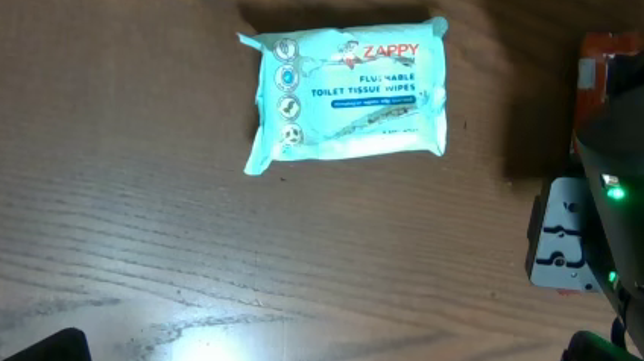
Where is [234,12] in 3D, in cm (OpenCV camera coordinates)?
(-5.0, -9.7, 28.5)

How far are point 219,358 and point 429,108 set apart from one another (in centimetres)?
20.6

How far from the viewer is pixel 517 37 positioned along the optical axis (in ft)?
1.064

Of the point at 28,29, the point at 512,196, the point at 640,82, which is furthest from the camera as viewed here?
the point at 512,196

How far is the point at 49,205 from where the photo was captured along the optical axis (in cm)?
28.1

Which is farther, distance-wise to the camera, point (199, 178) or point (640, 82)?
point (199, 178)

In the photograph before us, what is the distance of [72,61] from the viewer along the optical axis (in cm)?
27.1

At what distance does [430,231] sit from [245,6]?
0.186 metres

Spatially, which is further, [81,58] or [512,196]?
[512,196]

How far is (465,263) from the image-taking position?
34.4 cm

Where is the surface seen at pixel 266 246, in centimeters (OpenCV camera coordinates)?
(-3.5, 4.2, 31.2)

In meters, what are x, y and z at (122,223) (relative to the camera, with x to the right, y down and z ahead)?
(-0.118, 0.026, 0.291)

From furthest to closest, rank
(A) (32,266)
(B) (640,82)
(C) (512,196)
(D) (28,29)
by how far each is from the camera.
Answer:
(C) (512,196) > (A) (32,266) > (D) (28,29) > (B) (640,82)

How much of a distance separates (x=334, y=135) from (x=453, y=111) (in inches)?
3.67

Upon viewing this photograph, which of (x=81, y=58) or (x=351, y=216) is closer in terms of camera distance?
(x=81, y=58)

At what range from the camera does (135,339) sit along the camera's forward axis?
30.4 cm

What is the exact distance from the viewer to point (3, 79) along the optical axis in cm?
26.5

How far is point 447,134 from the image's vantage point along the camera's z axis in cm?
32.5

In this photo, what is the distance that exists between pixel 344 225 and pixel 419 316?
0.088 m

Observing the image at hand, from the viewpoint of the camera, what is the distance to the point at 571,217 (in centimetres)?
24.8

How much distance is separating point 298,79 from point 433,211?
13.3 centimetres

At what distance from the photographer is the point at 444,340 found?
0.351m

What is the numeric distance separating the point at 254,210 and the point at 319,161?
0.051 meters
